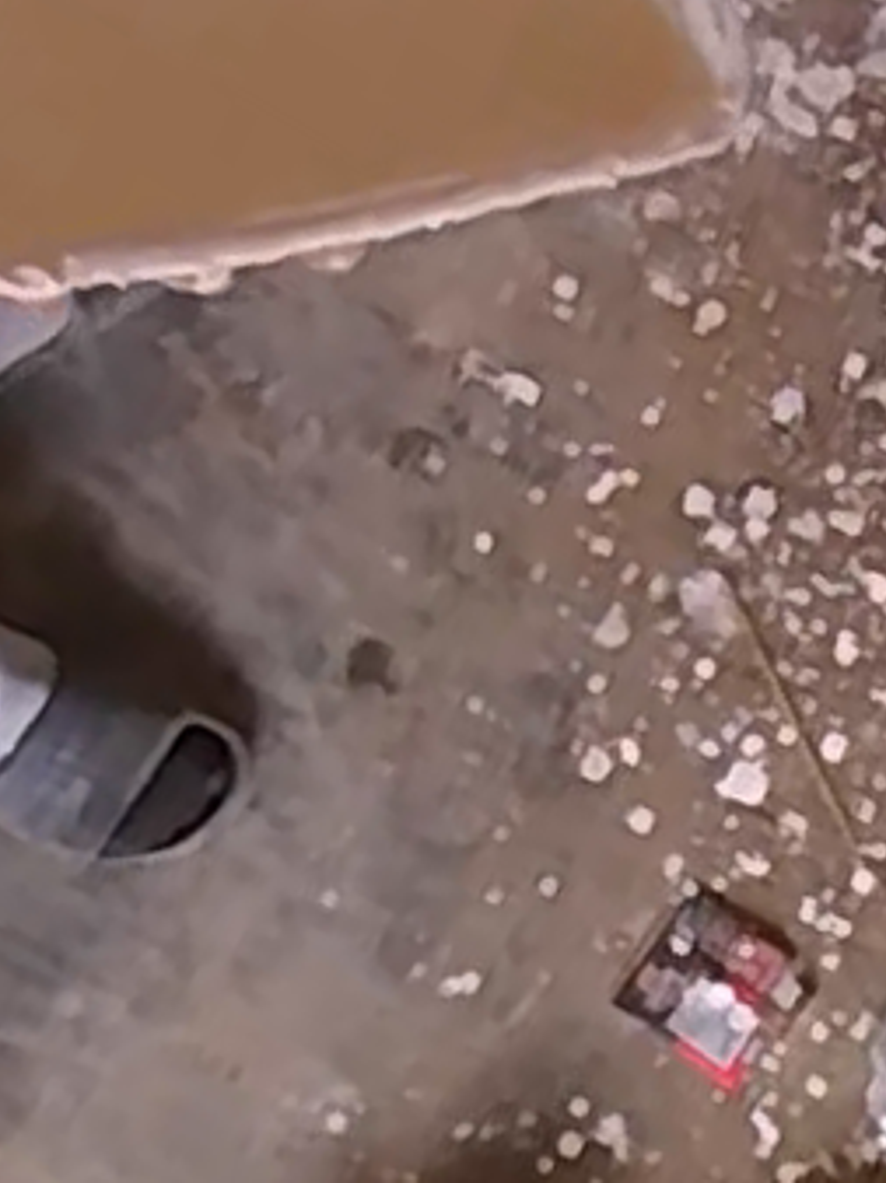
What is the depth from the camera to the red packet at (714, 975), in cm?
121.8
